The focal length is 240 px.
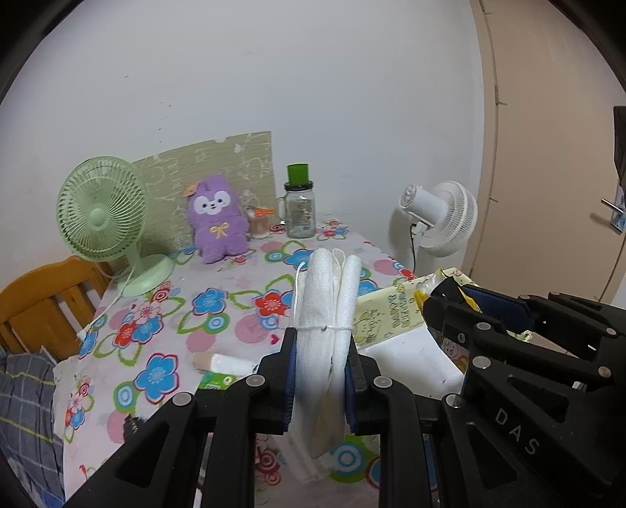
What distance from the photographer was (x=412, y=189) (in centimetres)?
71.7

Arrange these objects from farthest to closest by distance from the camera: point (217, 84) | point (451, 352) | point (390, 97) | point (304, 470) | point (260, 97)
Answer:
point (390, 97) → point (260, 97) → point (217, 84) → point (304, 470) → point (451, 352)

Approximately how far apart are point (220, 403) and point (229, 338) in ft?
0.983

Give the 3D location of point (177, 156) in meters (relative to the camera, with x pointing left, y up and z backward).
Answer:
(0.362, 0.305, -0.499)

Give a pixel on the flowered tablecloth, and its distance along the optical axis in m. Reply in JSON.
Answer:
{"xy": [164, 309], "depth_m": 0.405}

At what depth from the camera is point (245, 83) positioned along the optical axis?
0.469 metres

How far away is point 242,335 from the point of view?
13.86 inches

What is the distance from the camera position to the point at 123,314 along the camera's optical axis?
1.270ft

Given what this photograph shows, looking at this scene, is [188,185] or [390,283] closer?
[390,283]

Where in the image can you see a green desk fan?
(100, 219)

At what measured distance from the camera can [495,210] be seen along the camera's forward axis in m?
0.935

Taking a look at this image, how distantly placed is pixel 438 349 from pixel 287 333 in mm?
277

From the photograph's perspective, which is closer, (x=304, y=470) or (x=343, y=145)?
(x=304, y=470)

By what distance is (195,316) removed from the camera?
1.274ft

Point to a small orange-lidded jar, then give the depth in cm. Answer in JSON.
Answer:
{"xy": [260, 223], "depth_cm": 61.0}

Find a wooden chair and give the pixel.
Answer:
[43, 301]

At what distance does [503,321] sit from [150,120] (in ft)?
2.433

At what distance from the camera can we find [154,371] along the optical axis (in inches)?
11.16

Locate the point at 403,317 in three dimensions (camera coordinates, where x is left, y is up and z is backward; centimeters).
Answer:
(-11.4, -5.8, -29.7)

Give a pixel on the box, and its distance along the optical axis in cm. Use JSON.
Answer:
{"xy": [387, 317], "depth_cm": 28.4}

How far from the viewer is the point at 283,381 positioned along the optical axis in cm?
7.7

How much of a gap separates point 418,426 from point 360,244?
0.542 meters

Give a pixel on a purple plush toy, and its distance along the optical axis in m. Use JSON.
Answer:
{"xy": [217, 219], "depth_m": 0.521}
